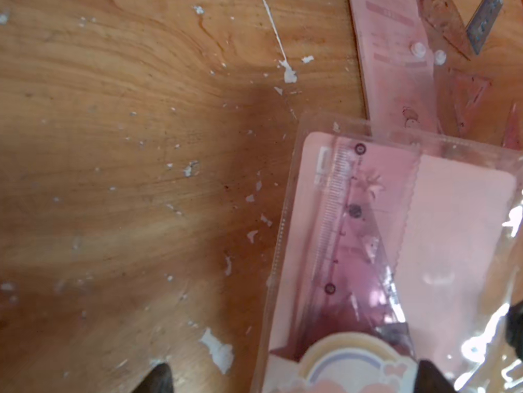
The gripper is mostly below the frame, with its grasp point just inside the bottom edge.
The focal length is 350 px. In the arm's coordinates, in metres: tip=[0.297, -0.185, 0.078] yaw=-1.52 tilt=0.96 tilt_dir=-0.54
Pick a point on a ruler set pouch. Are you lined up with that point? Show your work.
Ruler set pouch: pixel (404, 214)
Where the gripper would land if it went straight down: (194, 350)
Gap right in the picture ≈ 0.038 m
Gap up in the picture ≈ 0.045 m
Picture right, in the arm's axes = (cos(yaw), sin(yaw)) = (cos(-1.52), sin(-1.52)) = (0.051, -0.999)
Picture up, in the arm's axes = (-sin(yaw), cos(yaw)) = (0.999, 0.051)
Move = gap right × picture right + gap up × picture up = 0.038 × (0.051, -0.999) + 0.045 × (0.999, 0.051) = (0.047, -0.036) m
New position = tip + move = (0.297, -0.185) + (0.047, -0.036) = (0.344, -0.221) m
Length of the move = √(0.047² + (-0.036)²) = 0.059 m
Lined up (within 0.02 m)? 0.059 ≥ 0.02, so no
